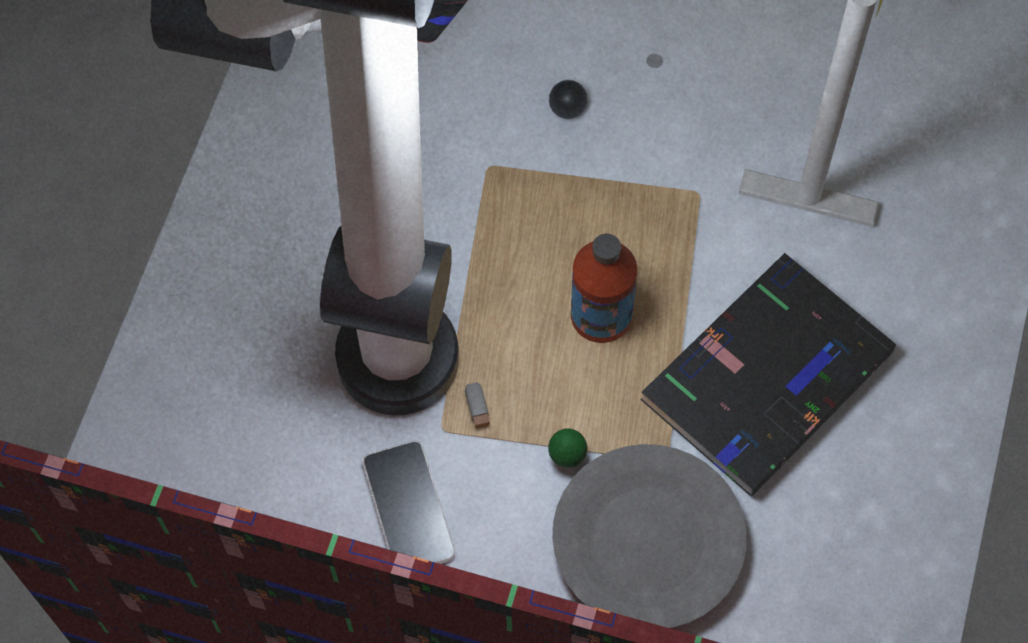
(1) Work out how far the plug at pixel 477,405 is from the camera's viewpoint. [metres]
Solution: About 2.12 meters
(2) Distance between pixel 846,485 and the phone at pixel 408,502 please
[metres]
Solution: About 0.48 meters
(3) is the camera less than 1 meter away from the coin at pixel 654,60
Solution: No
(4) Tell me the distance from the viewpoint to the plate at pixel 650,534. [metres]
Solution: About 2.07 meters
